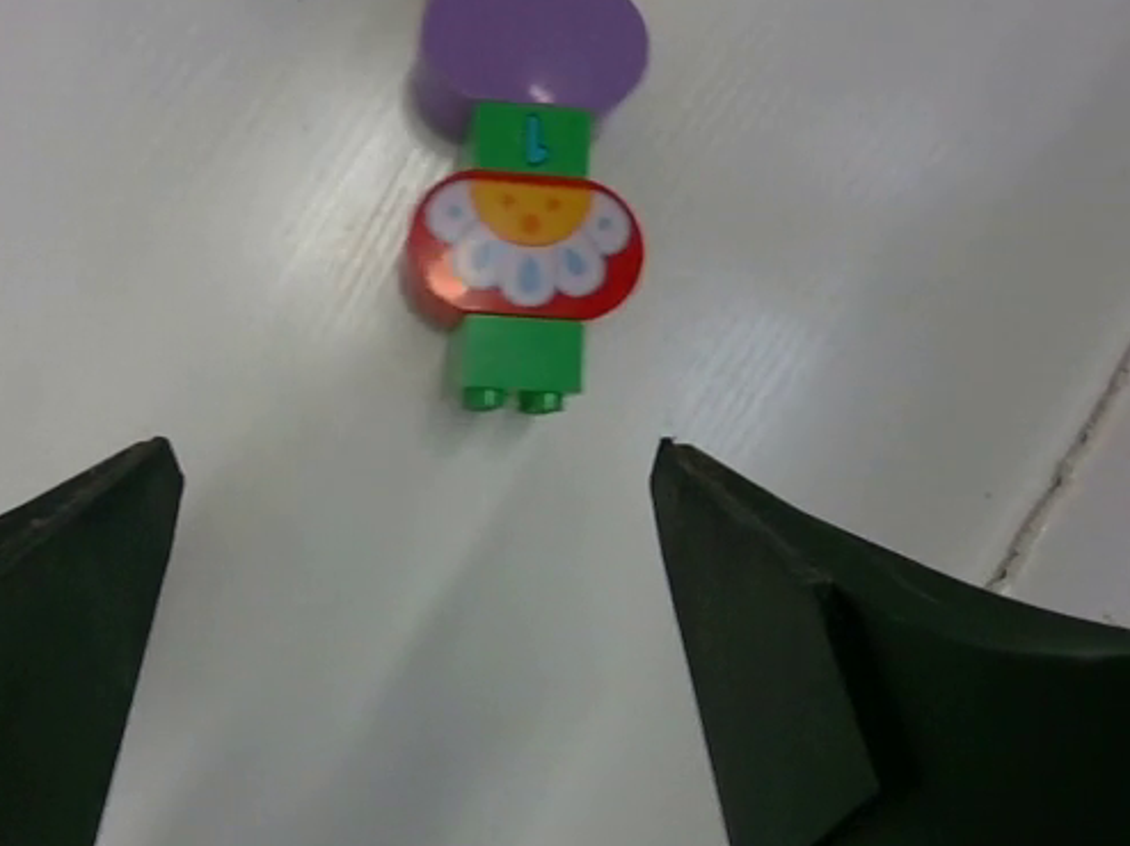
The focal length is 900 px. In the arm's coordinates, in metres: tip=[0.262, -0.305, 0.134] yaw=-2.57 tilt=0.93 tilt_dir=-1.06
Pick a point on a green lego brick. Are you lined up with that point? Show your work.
Green lego brick: pixel (513, 138)
Spot straight below the gripper: (393, 434)
Gap right in the image: about 0.031 m
Gap up in the image: about 0.080 m
Image right, in the arm's axes = (cos(yaw), sin(yaw)) = (cos(-2.57), sin(-2.57)) = (-0.841, -0.541)
Image up, in the arm's axes = (-sin(yaw), cos(yaw)) = (0.541, -0.841)
Move = gap right * image right + gap up * image up = 0.031 * (-0.841, -0.541) + 0.080 * (0.541, -0.841) = (0.017, -0.084) m
Target = tip + move = (0.262, -0.305) + (0.017, -0.084) = (0.279, -0.389) m
Distance to move = sqrt(0.017^2 + (-0.084)^2) = 0.086 m
Lined up (within 0.02 m)? 0.086 >= 0.02, so no
